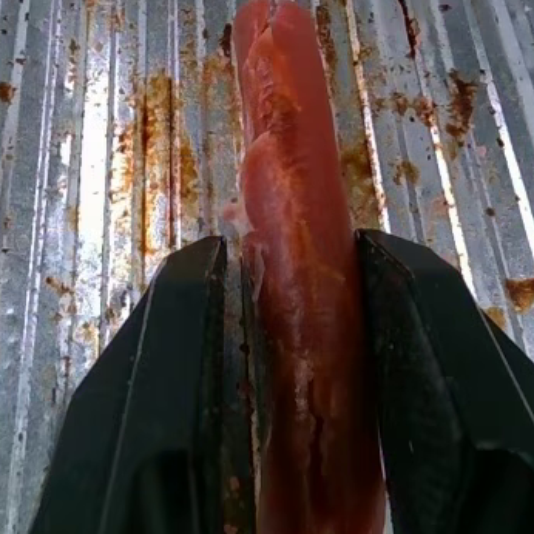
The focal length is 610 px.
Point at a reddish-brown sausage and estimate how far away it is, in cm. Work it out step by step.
Pixel: (295, 235)
Endpoints: (253, 287), (360, 281)
Apparent size = √((360 - 253)² + (287 - 281)²) = 107 px
Actual size ≈ 1.5 cm
Distance from the camera = focal length · actual size / apparent size = 610 · 1.5 / 107 = 8.6 cm
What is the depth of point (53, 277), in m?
0.11
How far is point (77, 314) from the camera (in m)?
0.11
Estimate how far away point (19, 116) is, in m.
0.12
